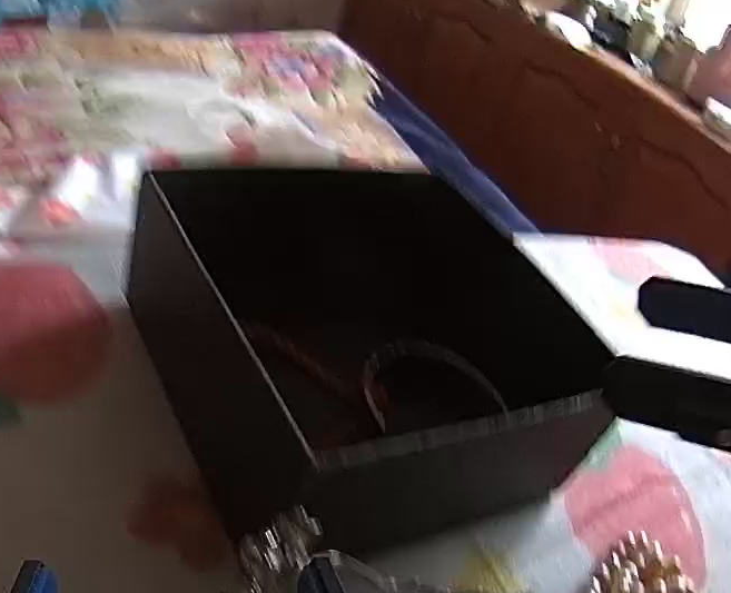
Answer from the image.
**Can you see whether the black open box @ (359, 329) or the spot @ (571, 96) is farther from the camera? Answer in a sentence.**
Given the black open box @ (359, 329) and the spot @ (571, 96), the farther one from the lens is the spot @ (571, 96).

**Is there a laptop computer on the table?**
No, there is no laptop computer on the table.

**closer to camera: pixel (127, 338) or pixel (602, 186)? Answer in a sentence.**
Between pixel (127, 338) and pixel (602, 186), the one that comes first in depth is pixel (127, 338).

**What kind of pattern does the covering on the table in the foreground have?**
Large reddish-pink printed shapes on white

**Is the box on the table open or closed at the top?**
The box is open at the top.

